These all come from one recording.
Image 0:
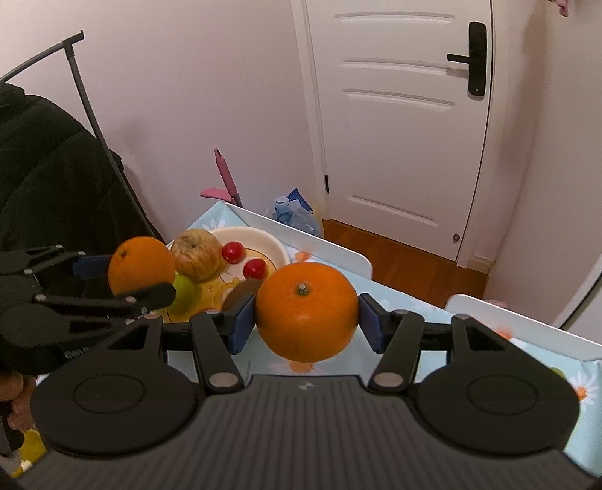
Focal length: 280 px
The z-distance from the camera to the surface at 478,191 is 39.6 inches.
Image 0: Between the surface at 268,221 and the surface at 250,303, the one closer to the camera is the surface at 250,303.
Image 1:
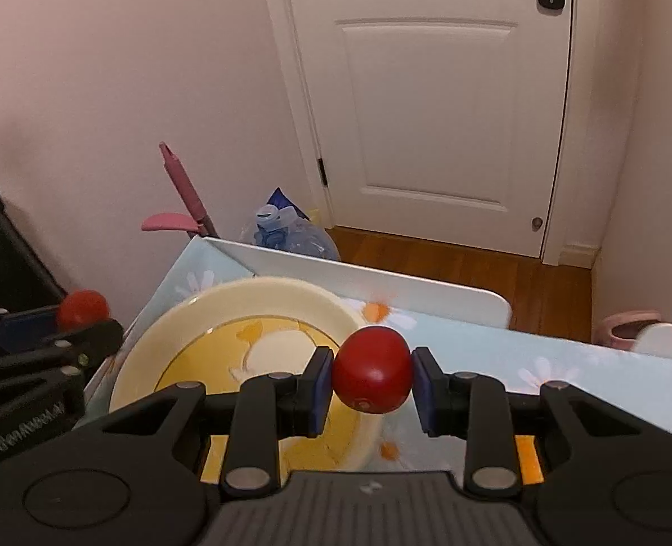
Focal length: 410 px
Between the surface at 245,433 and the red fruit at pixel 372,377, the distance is 2.3 inches.
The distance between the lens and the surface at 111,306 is 31.9 inches.
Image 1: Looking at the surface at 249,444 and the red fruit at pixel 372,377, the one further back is the red fruit at pixel 372,377.
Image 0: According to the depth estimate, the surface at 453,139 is 37.5 inches from the camera.
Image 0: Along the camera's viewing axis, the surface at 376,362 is 10.6 inches out.
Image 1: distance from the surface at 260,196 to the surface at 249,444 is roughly 48.3 inches
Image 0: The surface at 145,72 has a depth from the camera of 24.9 inches.
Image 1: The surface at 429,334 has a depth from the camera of 12.2 inches.
